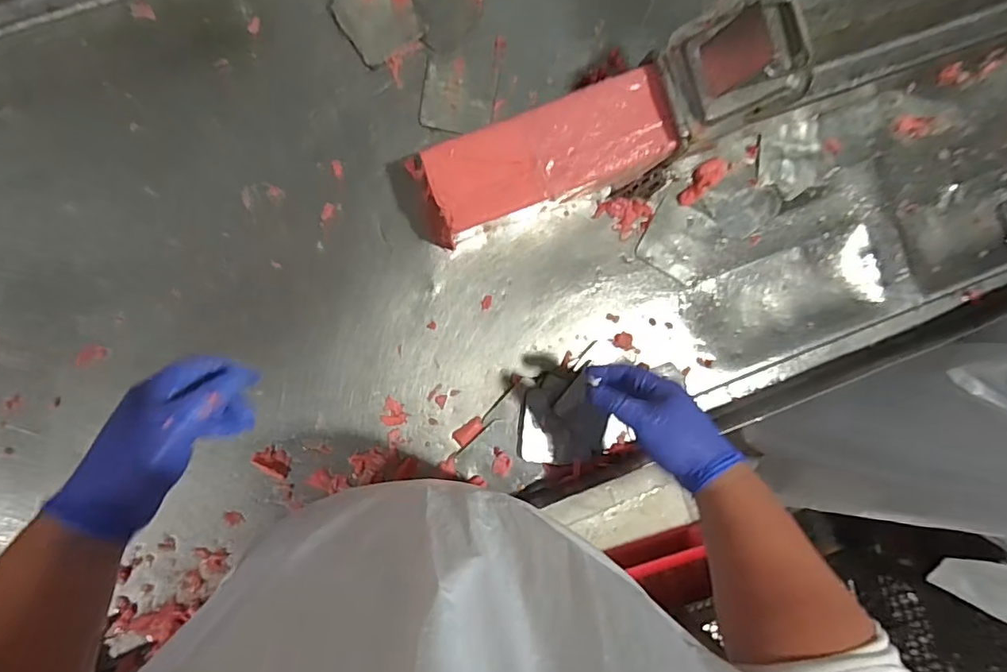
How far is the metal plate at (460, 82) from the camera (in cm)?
65.9
